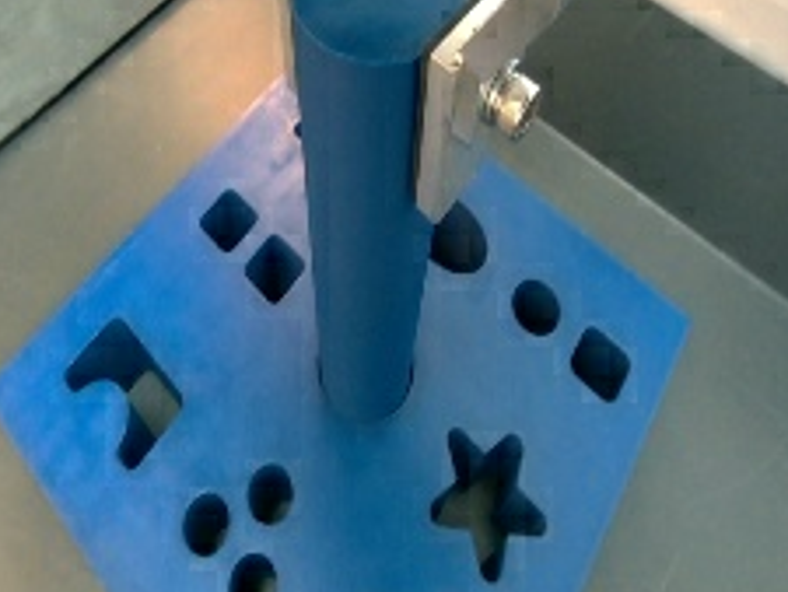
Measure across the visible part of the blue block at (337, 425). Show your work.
True span ≈ 24.7 cm
Endpoints: (59, 309), (601, 537)
Span in the image = √((601 - 59)² + (537 - 309)²) = 588 px
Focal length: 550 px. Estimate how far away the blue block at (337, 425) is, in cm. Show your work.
Distance from the camera = focal length × true span / span in the image = 550 × 24.7 / 588 = 23.1 cm
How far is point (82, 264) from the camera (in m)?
0.321
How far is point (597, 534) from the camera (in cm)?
21.5
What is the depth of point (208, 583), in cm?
20.6
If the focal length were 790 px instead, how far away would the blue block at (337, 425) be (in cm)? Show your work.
Distance from the camera = focal length × true span / span in the image = 790 × 24.7 / 588 = 33.2 cm
